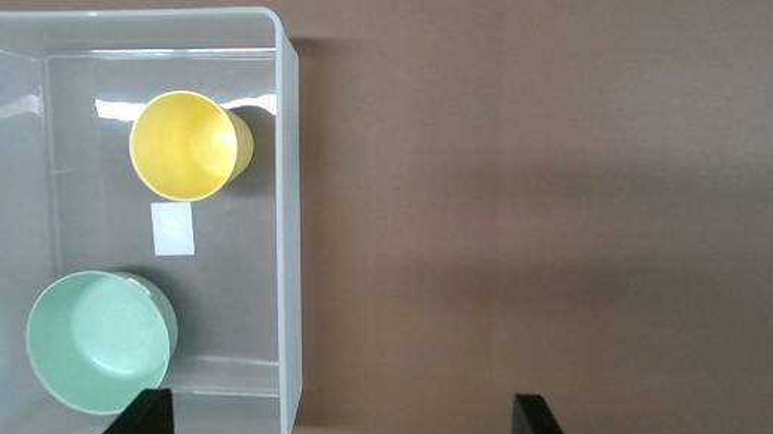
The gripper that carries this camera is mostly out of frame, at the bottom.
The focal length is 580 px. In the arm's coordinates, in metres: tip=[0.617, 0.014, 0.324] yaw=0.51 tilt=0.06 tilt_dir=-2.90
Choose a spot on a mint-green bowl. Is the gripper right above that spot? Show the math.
Mint-green bowl: at (103, 327)
Spot straight below the gripper: (390, 254)
Error right in the picture ~ -0.255 m
Error up in the picture ~ -0.062 m
Picture right, in the arm's axes = (cos(yaw), sin(yaw)) = (cos(0.51), sin(0.51)) = (0.873, 0.488)
Picture up, in the arm's axes = (-sin(yaw), cos(yaw)) = (-0.488, 0.873)
Move = error right * picture right + error up * picture up = -0.255 * (0.873, 0.488) + (-0.062) * (-0.488, 0.873) = (-0.192, -0.179) m
New position = tip + move = (0.617, 0.014) + (-0.192, -0.179) = (0.425, -0.165) m
Length of the move = sqrt((-0.192)**2 + (-0.179)**2) = 0.262 m
Lined up (within 0.02 m)? 0.262 >= 0.02, so no
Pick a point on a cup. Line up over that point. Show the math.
Cup: at (189, 146)
Spot straight below the gripper: (390, 254)
Error right in the picture ~ -0.165 m
Error up in the picture ~ 0.094 m
Picture right, in the arm's axes = (cos(yaw), sin(yaw)) = (cos(0.51), sin(0.51)) = (0.873, 0.488)
Picture up, in the arm's axes = (-sin(yaw), cos(yaw)) = (-0.488, 0.873)
Move = error right * picture right + error up * picture up = -0.165 * (0.873, 0.488) + 0.094 * (-0.488, 0.873) = (-0.190, 0.002) m
New position = tip + move = (0.617, 0.014) + (-0.190, 0.002) = (0.427, 0.016) m
Length of the move = sqrt((-0.190)**2 + 0.002**2) = 0.190 m
Lined up before the move (within 0.02 m)? 0.190 >= 0.02, so no
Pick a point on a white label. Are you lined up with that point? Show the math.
White label: at (173, 231)
Spot straight below the gripper: (390, 254)
Error right in the picture ~ -0.187 m
Error up in the picture ~ 0.023 m
Picture right, in the arm's axes = (cos(yaw), sin(yaw)) = (cos(0.51), sin(0.51)) = (0.873, 0.488)
Picture up, in the arm's axes = (-sin(yaw), cos(yaw)) = (-0.488, 0.873)
Move = error right * picture right + error up * picture up = -0.187 * (0.873, 0.488) + 0.023 * (-0.488, 0.873) = (-0.174, -0.071) m
New position = tip + move = (0.617, 0.014) + (-0.174, -0.071) = (0.443, -0.057) m
Length of the move = sqrt((-0.174)**2 + (-0.071)**2) = 0.188 m
Lined up (within 0.02 m)? 0.188 >= 0.02, so no
